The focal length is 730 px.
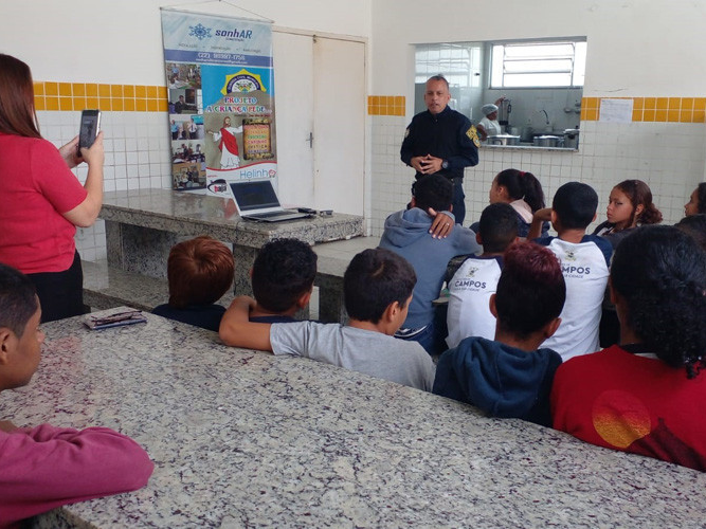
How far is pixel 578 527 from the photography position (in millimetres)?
1153

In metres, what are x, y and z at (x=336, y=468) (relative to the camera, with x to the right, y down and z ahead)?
(-0.03, 0.37, 1.34)

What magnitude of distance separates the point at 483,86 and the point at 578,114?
1.40 meters

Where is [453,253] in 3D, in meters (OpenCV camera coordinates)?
(0.49, -0.05, 3.55)

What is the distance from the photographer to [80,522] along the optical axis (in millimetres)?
1186

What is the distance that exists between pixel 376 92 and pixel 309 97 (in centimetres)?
93

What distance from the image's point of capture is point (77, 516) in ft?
3.91

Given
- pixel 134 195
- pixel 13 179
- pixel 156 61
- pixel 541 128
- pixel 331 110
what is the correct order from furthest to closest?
1. pixel 541 128
2. pixel 331 110
3. pixel 156 61
4. pixel 134 195
5. pixel 13 179

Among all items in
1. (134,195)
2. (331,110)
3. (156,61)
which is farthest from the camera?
(331,110)

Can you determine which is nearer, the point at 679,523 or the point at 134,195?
the point at 679,523

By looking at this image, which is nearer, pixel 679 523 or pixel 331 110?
pixel 679 523

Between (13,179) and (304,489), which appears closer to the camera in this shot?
(304,489)

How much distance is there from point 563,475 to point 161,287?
10.8ft

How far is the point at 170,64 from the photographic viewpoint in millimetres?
6148

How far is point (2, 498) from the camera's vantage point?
1.17 meters

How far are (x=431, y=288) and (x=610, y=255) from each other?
81 cm

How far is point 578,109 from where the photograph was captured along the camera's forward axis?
938cm

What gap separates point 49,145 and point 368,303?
1.24 meters

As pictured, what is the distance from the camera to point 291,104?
7.52 m

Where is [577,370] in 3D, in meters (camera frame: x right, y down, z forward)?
(0.50, 0.24, 1.63)

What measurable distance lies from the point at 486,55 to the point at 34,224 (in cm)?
857

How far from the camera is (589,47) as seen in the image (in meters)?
6.75

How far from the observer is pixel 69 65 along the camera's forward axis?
5.39 m
